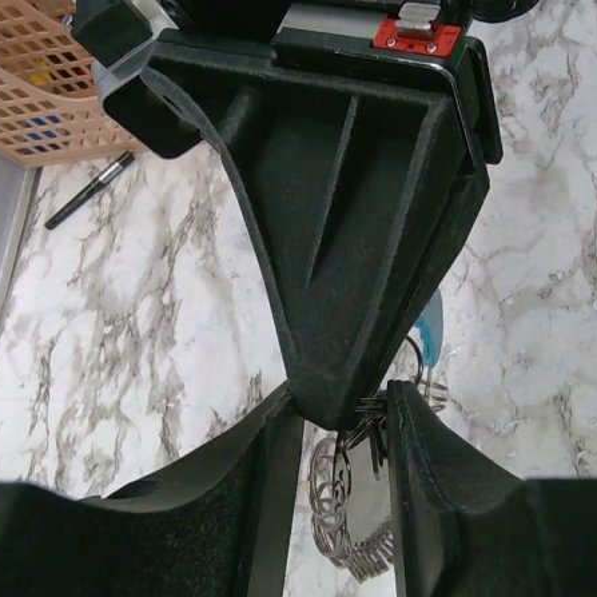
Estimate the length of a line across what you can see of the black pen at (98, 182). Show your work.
Physical span ≈ 13.0 cm
Endpoints: (48, 229), (131, 154)
Apparent span = √((131 − 48)² + (229 − 154)²) = 112 px
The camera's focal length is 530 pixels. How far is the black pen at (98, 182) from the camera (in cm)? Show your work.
Depth = focal length × physical span ÷ apparent span = 530 × 13.0 ÷ 112 = 61.5 cm
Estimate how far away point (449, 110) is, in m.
0.119
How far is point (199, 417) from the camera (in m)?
0.489
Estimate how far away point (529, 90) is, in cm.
48.9
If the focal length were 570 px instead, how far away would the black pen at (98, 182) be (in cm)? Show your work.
Depth = focal length × physical span ÷ apparent span = 570 × 13.0 ÷ 112 = 66.2 cm
